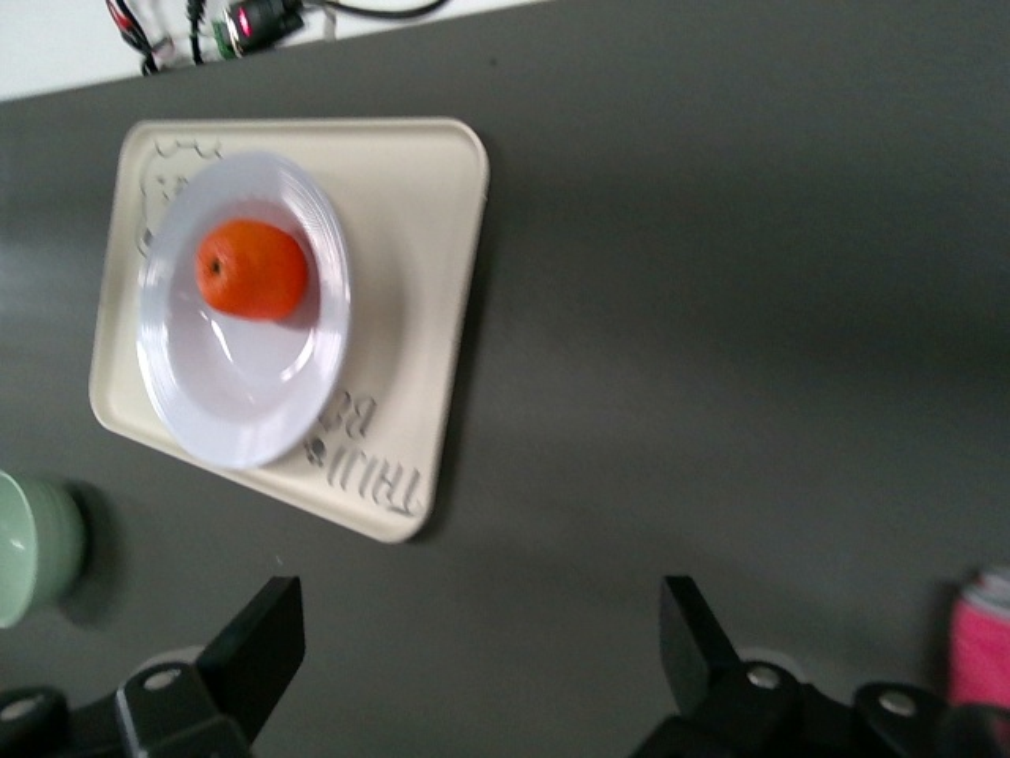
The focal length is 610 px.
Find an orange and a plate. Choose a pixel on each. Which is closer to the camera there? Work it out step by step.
Orange: pixel (250, 269), depth ≈ 39.8 cm
Plate: pixel (237, 397), depth ≈ 47.2 cm
Comparison: 39.8 < 47.2
Closer to the camera: orange
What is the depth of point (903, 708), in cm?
9.3
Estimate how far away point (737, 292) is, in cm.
30.4
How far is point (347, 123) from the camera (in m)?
0.413
